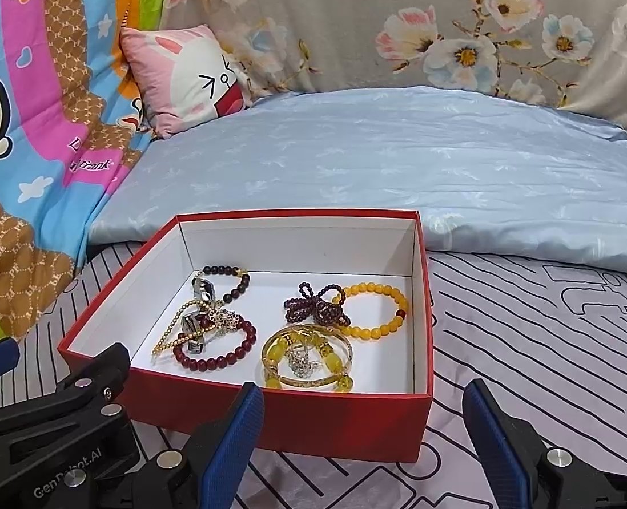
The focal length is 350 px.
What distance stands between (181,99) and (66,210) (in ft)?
1.691

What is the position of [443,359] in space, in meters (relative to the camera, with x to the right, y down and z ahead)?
(0.090, 0.073, 0.227)

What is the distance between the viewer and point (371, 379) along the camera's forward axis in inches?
8.72

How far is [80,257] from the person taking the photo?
417 mm

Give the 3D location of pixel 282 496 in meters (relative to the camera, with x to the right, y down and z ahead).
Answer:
(-0.021, 0.129, 0.158)

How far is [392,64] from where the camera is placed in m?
0.945

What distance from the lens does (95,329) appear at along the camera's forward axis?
0.723 feet

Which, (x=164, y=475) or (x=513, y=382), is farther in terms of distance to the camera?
(x=513, y=382)

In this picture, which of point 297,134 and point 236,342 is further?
point 297,134

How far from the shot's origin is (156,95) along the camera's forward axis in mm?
792

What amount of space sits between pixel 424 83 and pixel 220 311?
978 mm

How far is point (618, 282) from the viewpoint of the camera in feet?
0.918

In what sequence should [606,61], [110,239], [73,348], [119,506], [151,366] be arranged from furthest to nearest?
1. [606,61]
2. [110,239]
3. [151,366]
4. [73,348]
5. [119,506]

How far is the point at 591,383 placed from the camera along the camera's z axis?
0.181 metres

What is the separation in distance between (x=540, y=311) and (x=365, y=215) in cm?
17.1

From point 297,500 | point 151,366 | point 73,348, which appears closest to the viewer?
point 297,500

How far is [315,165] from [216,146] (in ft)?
0.865

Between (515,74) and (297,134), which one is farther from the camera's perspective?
(515,74)

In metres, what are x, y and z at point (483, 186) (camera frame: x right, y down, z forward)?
(0.210, -0.091, 0.403)

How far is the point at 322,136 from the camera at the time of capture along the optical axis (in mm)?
633

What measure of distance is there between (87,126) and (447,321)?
2.342 feet

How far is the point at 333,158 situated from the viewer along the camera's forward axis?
51.5 cm

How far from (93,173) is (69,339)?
0.431 metres
